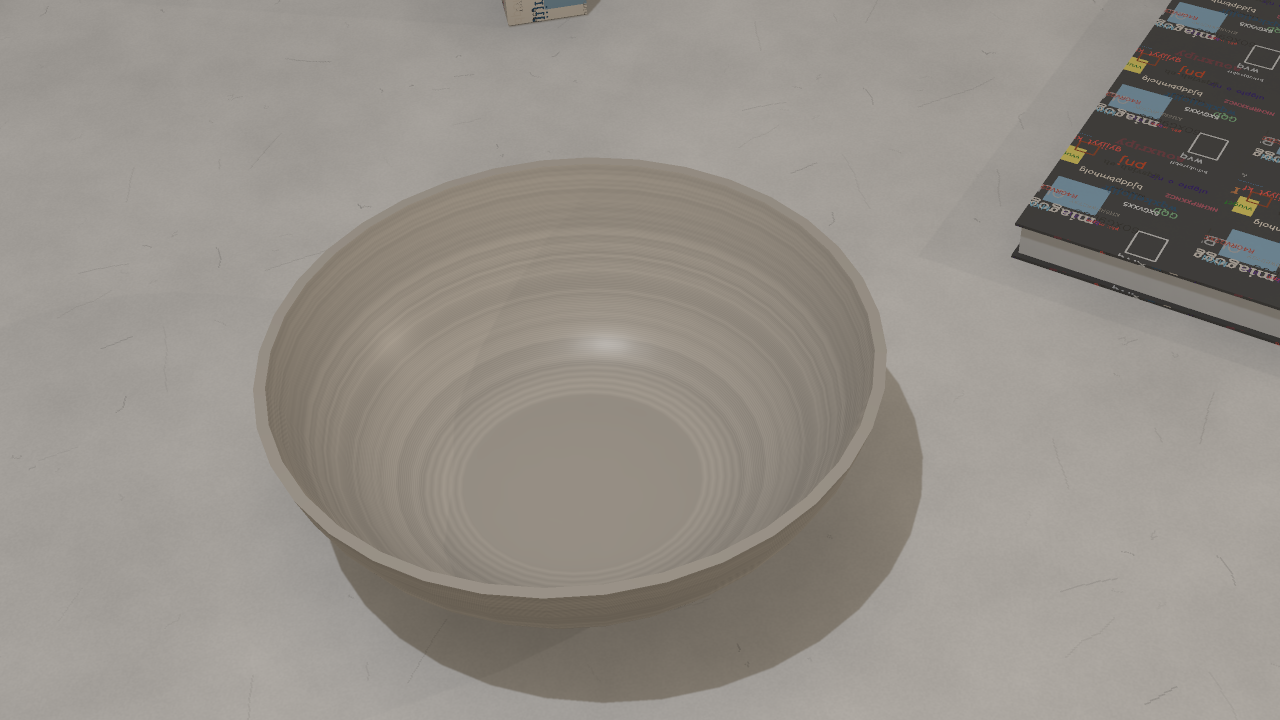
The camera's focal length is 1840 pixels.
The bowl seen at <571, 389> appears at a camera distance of 52.5 centimetres.
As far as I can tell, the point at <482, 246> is 52.7 centimetres from the camera.
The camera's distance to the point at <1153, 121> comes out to 58.7 centimetres.
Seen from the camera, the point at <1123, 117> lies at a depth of 59.0 centimetres.
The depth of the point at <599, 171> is 52.3 centimetres.
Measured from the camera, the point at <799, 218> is 50.1 centimetres away.
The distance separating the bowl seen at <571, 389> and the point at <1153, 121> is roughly 21.1 centimetres.
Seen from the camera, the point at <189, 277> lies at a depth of 57.5 centimetres.
